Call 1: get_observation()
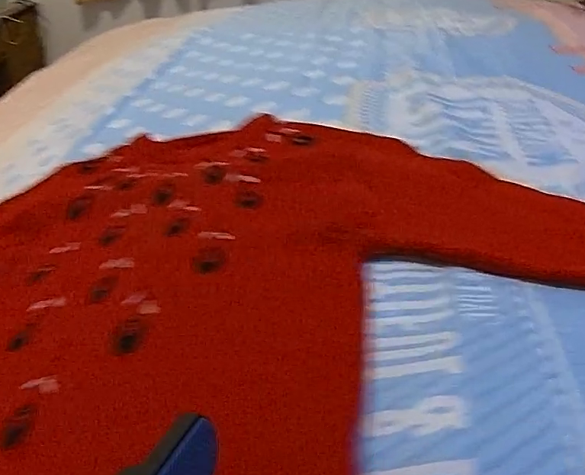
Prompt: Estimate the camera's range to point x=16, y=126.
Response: 75cm

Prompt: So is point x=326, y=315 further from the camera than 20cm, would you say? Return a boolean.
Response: true

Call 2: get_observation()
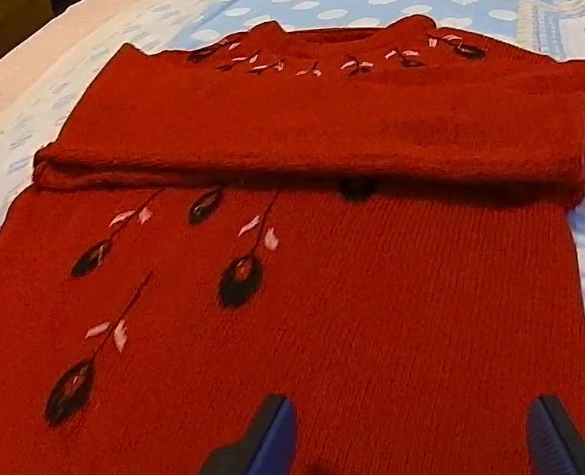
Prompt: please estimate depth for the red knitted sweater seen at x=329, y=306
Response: 18cm

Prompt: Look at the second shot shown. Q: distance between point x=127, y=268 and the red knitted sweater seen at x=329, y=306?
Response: 11cm

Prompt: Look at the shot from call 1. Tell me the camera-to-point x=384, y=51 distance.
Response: 71cm

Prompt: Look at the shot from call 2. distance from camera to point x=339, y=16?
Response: 45cm

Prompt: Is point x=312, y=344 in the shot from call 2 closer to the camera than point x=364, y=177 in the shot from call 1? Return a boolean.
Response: true

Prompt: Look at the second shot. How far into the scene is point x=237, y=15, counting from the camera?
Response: 52cm

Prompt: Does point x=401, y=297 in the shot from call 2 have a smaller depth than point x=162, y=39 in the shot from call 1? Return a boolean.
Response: true

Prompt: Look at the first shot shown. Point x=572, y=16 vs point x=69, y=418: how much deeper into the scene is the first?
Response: 70cm

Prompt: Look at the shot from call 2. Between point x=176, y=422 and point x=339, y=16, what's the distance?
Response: 43cm

